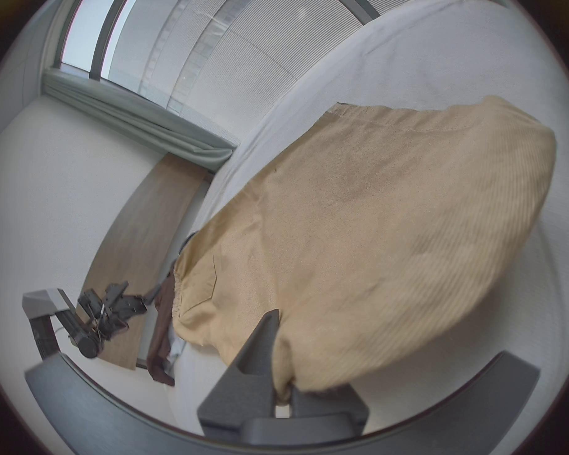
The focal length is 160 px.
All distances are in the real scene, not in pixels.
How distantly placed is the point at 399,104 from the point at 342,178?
97mm

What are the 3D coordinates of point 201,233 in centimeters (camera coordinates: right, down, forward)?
(-13.2, 0.9, 23.8)

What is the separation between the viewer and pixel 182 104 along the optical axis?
2.995ft

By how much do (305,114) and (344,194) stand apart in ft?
0.904

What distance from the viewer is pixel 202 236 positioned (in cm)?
23.8

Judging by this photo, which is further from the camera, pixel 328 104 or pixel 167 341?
pixel 167 341

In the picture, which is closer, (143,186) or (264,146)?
(264,146)

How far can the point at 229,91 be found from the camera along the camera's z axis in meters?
0.882

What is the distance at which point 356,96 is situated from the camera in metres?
0.172

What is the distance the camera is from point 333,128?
0.488 feet

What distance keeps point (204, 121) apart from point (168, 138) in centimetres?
31.2

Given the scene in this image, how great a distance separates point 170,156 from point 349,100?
143.6 centimetres

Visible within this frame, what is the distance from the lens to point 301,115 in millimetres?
313

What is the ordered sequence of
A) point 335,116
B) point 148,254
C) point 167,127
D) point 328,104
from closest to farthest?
1. point 335,116
2. point 328,104
3. point 148,254
4. point 167,127

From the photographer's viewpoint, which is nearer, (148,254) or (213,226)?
(213,226)

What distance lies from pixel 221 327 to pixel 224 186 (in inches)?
21.94

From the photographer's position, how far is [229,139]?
3.873ft

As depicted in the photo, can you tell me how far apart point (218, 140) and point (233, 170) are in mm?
690

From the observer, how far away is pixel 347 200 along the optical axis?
0.107 meters

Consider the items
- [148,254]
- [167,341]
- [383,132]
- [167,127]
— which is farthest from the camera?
[167,127]

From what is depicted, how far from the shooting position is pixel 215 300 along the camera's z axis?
0.172 metres

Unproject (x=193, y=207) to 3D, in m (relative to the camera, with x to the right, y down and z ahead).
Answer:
(-0.663, -0.146, 1.073)

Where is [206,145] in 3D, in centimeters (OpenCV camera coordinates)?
(-59.4, -62.8, 106.7)
